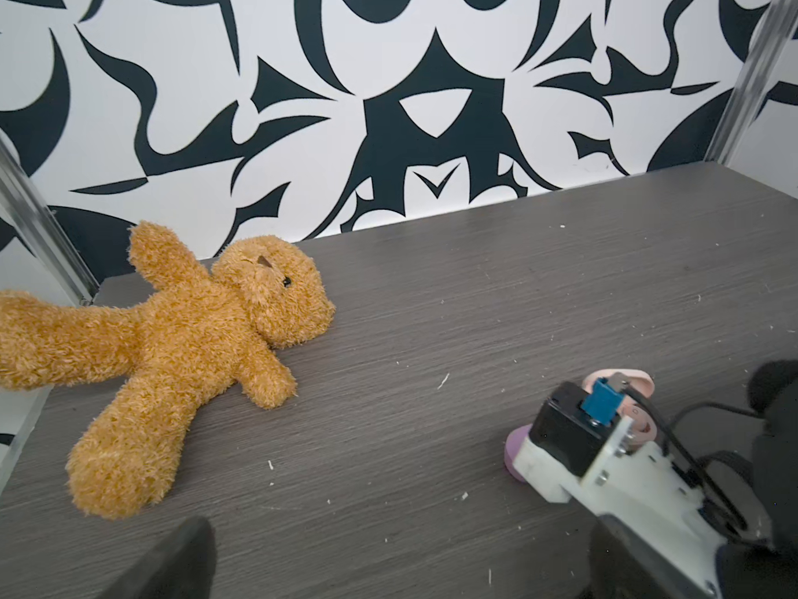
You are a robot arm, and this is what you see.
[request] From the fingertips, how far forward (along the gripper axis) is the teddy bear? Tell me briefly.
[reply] Roughly 10.7in.
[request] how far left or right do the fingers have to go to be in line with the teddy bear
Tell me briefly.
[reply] I'd say 7.6in to the left.
